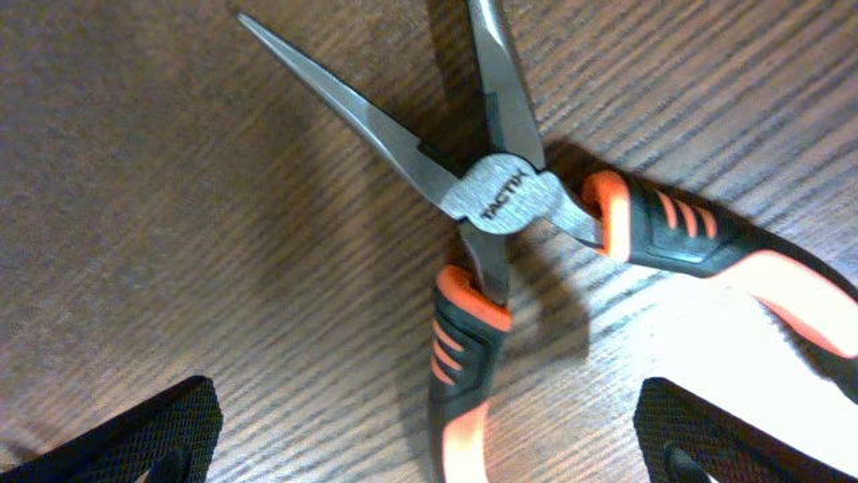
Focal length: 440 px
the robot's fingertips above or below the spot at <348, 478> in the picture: above
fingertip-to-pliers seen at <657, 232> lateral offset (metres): 0.05 right
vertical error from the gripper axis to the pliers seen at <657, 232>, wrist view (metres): 0.04 up
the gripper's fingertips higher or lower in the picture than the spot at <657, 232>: lower
